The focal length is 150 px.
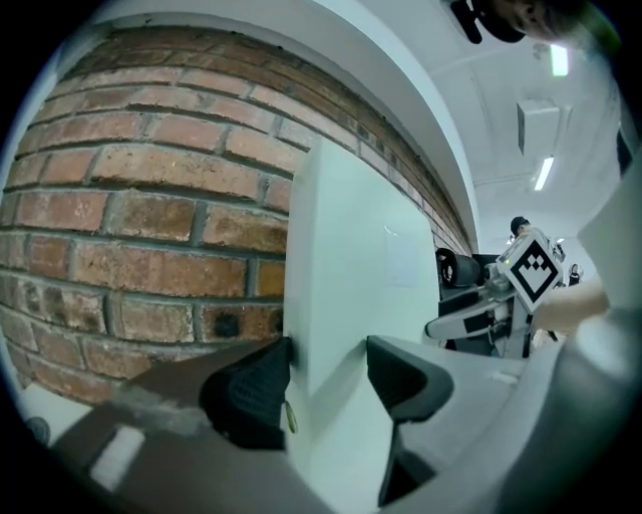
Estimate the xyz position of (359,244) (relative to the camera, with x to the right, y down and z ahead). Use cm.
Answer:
(2.4, -1.2, 10.3)

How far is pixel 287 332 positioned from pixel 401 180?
0.484m

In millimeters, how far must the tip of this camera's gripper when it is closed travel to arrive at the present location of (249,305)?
117

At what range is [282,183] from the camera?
192 mm

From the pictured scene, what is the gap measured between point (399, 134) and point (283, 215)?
0.531m

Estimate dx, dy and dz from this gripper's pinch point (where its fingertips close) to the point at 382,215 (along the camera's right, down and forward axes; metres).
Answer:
(0.040, -0.091, 0.008)

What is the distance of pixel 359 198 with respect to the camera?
108 mm

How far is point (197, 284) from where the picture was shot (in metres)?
0.136

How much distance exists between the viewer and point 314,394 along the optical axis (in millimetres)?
73

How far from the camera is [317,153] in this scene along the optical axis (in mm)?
99

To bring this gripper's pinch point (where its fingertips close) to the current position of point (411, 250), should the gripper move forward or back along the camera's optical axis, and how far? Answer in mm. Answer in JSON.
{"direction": "forward", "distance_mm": 24}

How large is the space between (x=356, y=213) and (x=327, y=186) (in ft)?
0.092

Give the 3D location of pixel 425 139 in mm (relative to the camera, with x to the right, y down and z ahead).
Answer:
(323, -392, 353)

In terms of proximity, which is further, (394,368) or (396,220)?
(396,220)

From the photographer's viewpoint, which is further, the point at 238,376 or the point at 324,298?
the point at 324,298

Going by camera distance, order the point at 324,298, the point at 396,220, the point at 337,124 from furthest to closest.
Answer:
the point at 337,124 → the point at 396,220 → the point at 324,298

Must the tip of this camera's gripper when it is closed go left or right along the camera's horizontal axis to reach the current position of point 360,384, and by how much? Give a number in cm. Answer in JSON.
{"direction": "right", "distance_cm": 1.8}

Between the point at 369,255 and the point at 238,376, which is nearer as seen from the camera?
the point at 238,376

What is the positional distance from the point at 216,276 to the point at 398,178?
481 millimetres

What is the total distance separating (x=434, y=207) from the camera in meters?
0.579

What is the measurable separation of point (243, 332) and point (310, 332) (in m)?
0.136

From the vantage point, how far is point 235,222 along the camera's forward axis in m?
0.160

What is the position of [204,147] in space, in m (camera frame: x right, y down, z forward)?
(-0.147, -0.139, 0.129)

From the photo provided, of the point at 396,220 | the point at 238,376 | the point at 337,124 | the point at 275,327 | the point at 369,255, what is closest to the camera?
the point at 238,376

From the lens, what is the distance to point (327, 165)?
0.326 ft

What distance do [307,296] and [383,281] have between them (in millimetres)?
61

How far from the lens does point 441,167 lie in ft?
1.507
